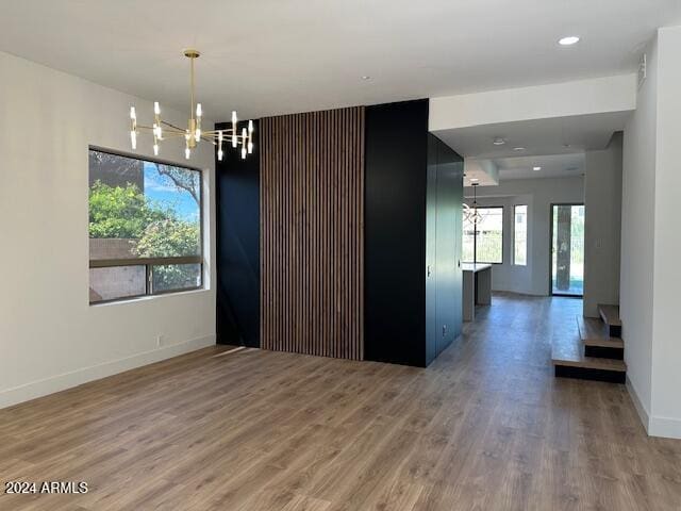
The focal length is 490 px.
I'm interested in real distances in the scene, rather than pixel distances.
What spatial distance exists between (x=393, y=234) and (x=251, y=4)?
3.00 meters

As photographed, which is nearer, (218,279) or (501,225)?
(218,279)

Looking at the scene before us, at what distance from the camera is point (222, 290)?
258 inches

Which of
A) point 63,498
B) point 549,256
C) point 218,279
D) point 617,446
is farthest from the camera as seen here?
point 549,256

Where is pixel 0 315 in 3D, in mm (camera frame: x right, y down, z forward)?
(-2813, 497, 4027)

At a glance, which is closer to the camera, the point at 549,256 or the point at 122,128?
the point at 122,128

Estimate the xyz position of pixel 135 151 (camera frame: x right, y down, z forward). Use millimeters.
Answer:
(-2202, -1116, 5234)

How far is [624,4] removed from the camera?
124 inches

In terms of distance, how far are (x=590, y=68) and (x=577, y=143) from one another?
1.82m

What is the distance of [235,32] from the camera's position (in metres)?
3.60

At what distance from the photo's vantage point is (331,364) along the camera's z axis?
5.52 metres

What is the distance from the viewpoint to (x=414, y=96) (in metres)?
5.23

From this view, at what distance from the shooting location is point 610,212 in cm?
720

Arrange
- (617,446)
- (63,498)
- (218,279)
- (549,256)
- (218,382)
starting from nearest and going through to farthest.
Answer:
(63,498), (617,446), (218,382), (218,279), (549,256)

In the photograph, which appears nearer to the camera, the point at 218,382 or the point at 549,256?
the point at 218,382

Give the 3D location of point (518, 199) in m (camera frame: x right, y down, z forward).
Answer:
(4.54, -1.42, 12.41)

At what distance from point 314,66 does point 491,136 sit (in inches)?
94.2

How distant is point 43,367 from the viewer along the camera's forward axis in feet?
14.3

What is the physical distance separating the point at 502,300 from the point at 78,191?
902 centimetres

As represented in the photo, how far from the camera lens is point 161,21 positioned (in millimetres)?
3436

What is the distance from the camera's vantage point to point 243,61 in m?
4.18

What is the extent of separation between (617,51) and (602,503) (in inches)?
132

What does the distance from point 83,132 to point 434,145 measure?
3.69m
